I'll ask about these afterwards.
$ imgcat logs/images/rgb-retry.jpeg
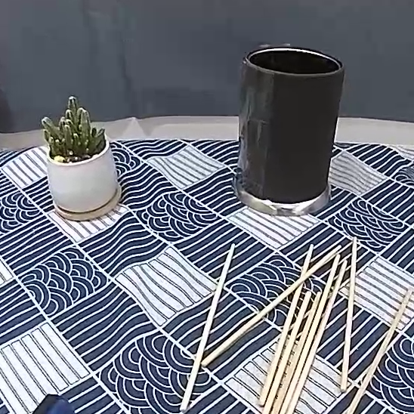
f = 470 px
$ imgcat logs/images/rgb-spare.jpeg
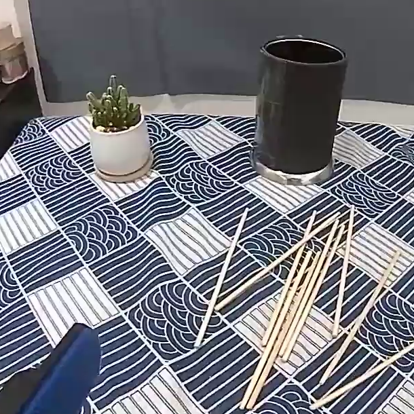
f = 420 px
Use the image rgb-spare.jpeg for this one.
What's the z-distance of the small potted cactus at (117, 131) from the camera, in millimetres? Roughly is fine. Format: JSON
{"estimate_mm": 483}
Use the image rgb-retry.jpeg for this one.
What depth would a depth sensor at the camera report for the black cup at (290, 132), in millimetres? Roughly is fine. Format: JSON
{"estimate_mm": 451}
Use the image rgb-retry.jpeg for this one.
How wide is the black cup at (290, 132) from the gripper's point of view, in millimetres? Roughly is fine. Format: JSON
{"estimate_mm": 101}
